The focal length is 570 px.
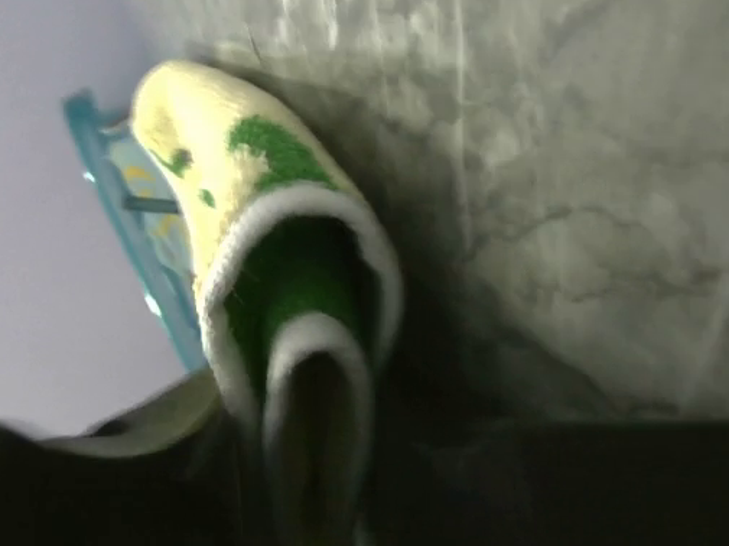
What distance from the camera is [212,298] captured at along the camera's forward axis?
0.082 metres

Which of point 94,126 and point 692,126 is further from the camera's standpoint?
point 94,126

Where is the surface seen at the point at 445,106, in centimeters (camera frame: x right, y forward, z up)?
(1.0, 6.9, 2.0)

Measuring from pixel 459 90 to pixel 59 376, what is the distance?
741 mm

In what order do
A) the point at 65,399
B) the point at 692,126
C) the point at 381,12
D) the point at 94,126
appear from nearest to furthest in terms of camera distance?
the point at 692,126, the point at 381,12, the point at 94,126, the point at 65,399

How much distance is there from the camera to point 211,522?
0.207 ft

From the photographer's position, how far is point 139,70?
2.047 feet

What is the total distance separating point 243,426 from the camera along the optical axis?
0.267ft

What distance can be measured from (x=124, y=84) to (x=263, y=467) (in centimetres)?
64.3

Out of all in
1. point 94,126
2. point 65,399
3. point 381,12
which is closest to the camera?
point 381,12

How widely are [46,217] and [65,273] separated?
6.9cm

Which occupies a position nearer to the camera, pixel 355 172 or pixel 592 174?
pixel 592 174

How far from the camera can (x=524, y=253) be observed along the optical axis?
68 mm

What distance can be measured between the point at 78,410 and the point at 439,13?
2.505 feet

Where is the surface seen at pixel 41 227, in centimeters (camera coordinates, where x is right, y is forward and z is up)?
(-37.2, 63.2, 5.2)

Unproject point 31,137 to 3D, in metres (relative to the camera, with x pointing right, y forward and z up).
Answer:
(-0.370, 0.605, 0.149)

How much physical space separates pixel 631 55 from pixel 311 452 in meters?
0.078

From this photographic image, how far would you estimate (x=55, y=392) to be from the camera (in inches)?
26.92

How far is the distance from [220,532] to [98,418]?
0.735 m

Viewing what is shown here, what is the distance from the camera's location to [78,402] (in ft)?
2.286

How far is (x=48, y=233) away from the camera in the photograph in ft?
2.087

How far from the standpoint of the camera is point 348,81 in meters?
0.094
